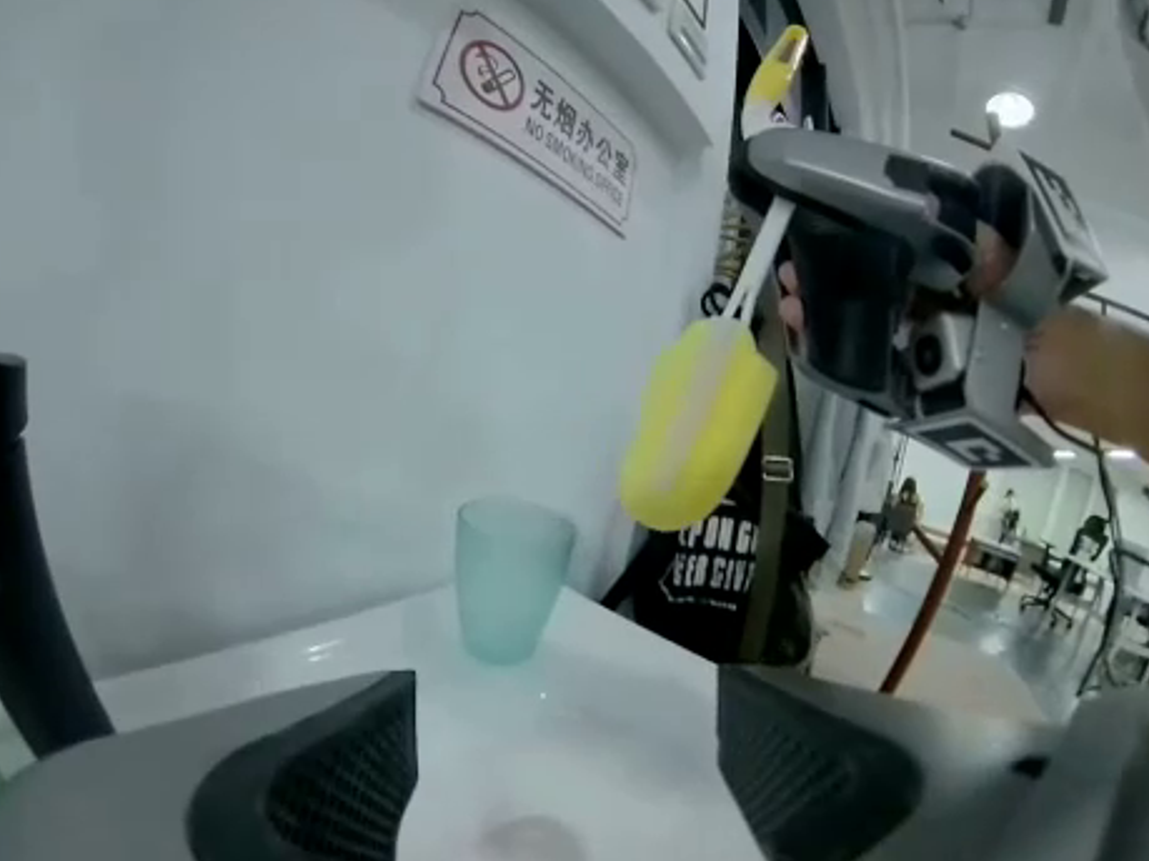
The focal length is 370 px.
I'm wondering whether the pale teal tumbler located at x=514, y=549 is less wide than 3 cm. no
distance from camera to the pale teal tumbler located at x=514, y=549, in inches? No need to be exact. 8
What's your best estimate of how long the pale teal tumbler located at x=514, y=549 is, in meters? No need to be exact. 0.11
